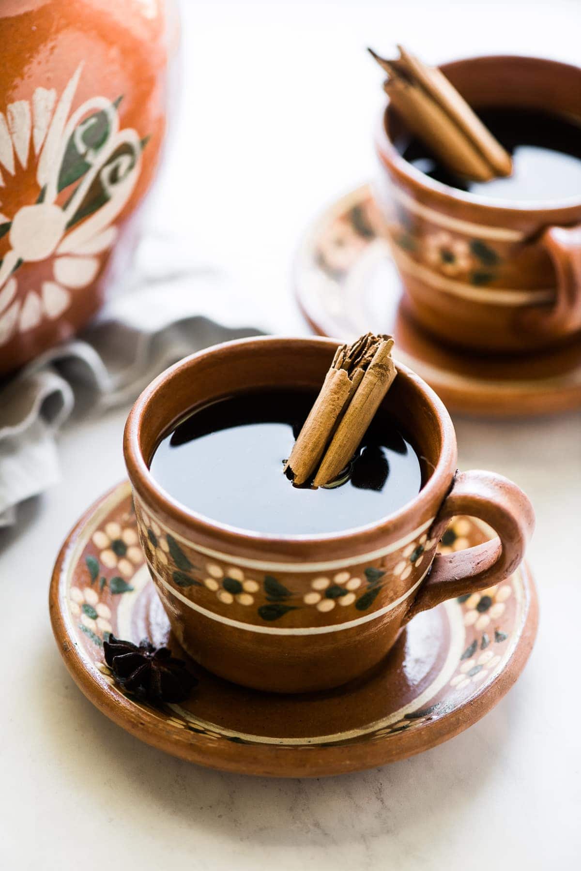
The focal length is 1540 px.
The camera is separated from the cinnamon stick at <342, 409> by 45.7 cm.
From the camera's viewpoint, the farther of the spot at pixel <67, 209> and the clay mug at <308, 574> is the spot at pixel <67, 209>.
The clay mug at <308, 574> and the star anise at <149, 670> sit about 6.7 cm from each other.
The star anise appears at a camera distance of 44.6 cm.
